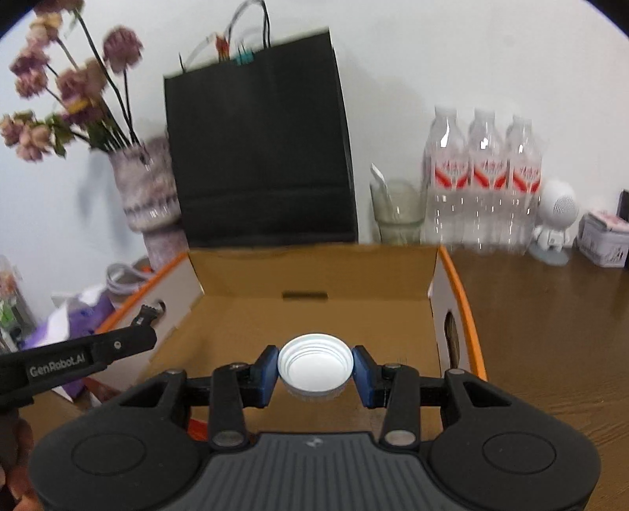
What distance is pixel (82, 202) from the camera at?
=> Maybe 569 millimetres.
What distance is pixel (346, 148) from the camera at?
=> Maybe 312 millimetres.
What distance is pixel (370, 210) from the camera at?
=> Maybe 455 millimetres.
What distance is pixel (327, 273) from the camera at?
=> Maybe 339 millimetres.
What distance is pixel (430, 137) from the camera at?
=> Maybe 359 millimetres.
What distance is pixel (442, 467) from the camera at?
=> Maybe 44 millimetres.
